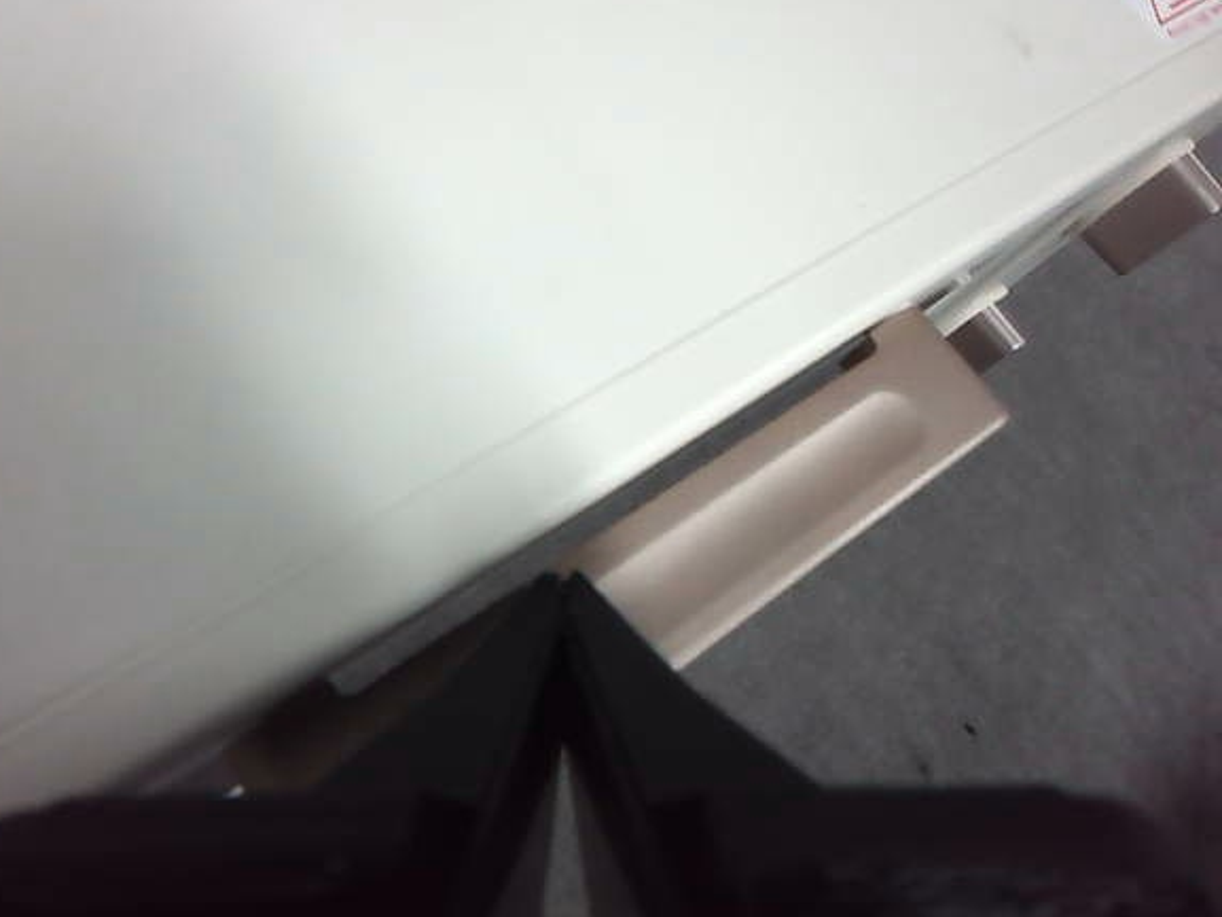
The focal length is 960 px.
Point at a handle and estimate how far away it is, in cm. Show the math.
Pixel: (797, 494)
Edges: (750, 437), (836, 550)
Span in the image = √((836 - 750)² + (550 - 437)²) = 142 px
True span ≈ 2.2 cm
Distance = focal length · true span / span in the image = 960 · 2.2 / 142 = 14.9 cm
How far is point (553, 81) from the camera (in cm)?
15.8
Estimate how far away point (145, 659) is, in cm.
11.5
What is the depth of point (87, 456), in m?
0.123
